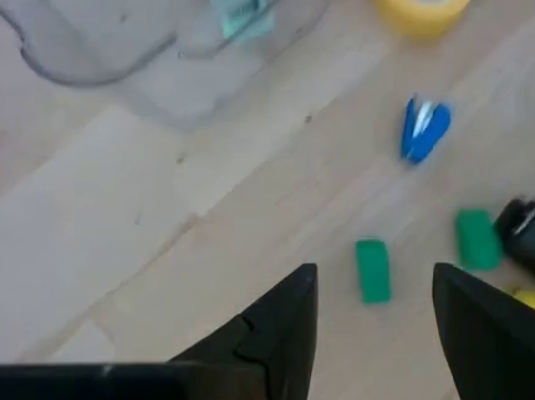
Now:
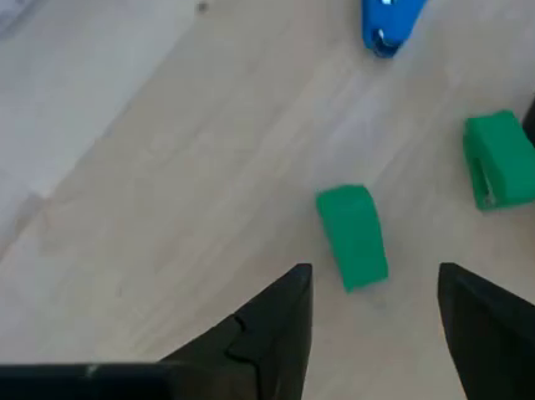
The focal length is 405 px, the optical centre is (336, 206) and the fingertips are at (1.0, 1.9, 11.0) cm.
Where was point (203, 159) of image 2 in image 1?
[291, 209]
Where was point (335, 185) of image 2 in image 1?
[367, 238]
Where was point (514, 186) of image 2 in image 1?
[477, 258]
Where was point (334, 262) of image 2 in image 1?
[358, 286]
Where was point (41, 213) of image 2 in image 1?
[196, 226]
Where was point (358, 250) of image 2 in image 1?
[374, 280]
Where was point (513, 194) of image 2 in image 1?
[476, 262]
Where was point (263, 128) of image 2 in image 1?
[329, 196]
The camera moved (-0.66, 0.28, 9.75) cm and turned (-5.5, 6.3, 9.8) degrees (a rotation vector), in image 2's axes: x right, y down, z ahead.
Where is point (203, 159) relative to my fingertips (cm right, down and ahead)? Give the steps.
Same point in image 1: (291, 209)
Lens distortion: small
Without the rotation = (291, 209) rotated by (5.5, -6.3, -9.8) degrees = (243, 182)
Parallax in x = 243 - 203 = 40 px
Pixels from centre = 243 - 336 = -93 px
Depth = (focal length · move right - pixels from centre · move ahead) / parallax = (405 · (-0.66) - (-93) · 9.75) / 40 = (-267.3 - (-906.75)) / 40 = 639.45 / 40 = 16.0 cm
Right of the camera = (x - centre x) · depth / focal length = (203 - 336) · 16.0 / 405 = -5.3 cm
Down from the camera = (y - centre y) · depth / focal length = (159 - 206) · 16.0 / 405 = -1.9 cm
From the fingertips = (right, down, depth) - fingertips = (-5.3, -1.9, 16.0) - (1.0, 1.9, 11.0) = (-6.3, -3.8, 5.0) cm
Would closing now pinch that exact spot? no
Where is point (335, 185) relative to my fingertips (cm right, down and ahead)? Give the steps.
Same point in image 1: (367, 238)
Lens distortion: small
Without the rotation = (367, 238) rotated by (5.5, -6.3, -9.8) degrees = (324, 197)
Parallax in y = 197 - 185 = 12 px
Pixels from centre = 197 - 206 = -9 px
Depth = (focal length · move down - pixels from centre · move ahead) / parallax = (405 · 0.28 - (-9) · 9.75) / 12 = (113.4 - (-87.75)) / 12 = 201.15 / 12 = 16.8 cm
Right of the camera = (x - centre x) · depth / focal length = (335 - 336) · 16.8 / 405 = 0.0 cm
Down from the camera = (y - centre y) · depth / focal length = (185 - 206) · 16.8 / 405 = -0.9 cm
From the fingertips = (right, down, depth) - fingertips = (0.0, -0.9, 16.8) - (1.0, 1.9, 11.0) = (-1.0, -2.8, 5.8) cm
Would closing now pinch that exact spot? no
